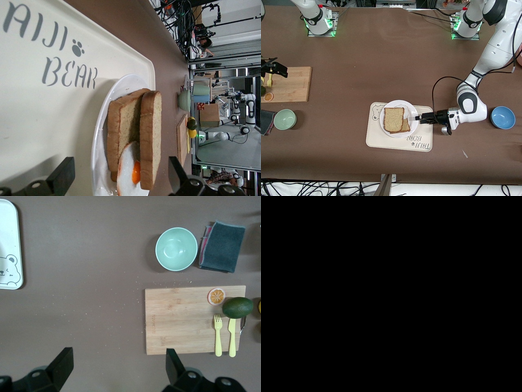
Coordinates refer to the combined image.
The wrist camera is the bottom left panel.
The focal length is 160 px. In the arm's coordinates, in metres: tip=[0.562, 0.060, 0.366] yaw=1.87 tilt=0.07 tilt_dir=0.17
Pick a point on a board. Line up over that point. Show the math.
Board: at (183, 319)
Going straight down, the gripper lands at: (128, 292)
Offset right in the image ≈ 0.186 m
Offset up in the image ≈ -0.092 m
Image right, in the arm's axes = (cos(yaw), sin(yaw)) = (cos(1.87), sin(1.87)) = (-0.295, 0.956)
Image up, in the arm's axes = (-sin(yaw), cos(yaw)) = (-0.956, -0.295)
Move = offset right × image right + offset up × image up = 0.186 × (-0.295, 0.956) + (-0.092) × (-0.956, -0.295) = (0.033, 0.205) m
Target = tip + move = (0.562, 0.060) + (0.033, 0.205) = (0.595, 0.265) m
Length of the move = √(0.033² + 0.205²) = 0.208 m
Lined up before the move (within 0.02 m)? 0.208 ≥ 0.02, so no
